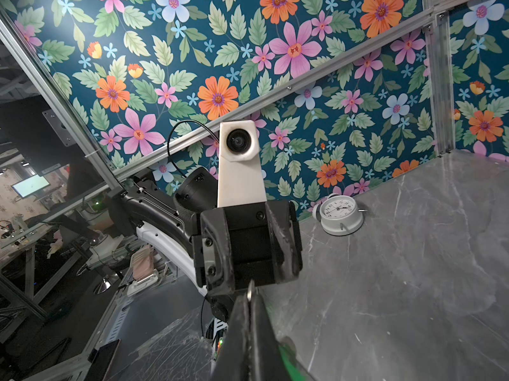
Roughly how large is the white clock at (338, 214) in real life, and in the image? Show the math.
True size ≈ 12.5 cm
Edge pixels: (325, 197), (353, 232)
Apparent size = √((353 − 325)² + (232 − 197)²) = 45 px
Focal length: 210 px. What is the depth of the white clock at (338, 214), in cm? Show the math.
Depth = focal length × true size / apparent size = 210 × 12.5 / 45 = 58.3 cm
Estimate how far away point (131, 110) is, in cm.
62.0
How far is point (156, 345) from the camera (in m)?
0.557
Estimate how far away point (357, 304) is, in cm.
43.2
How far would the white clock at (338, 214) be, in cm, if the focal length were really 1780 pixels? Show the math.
Depth = focal length × true size / apparent size = 1780 × 12.5 / 45 = 494.4 cm
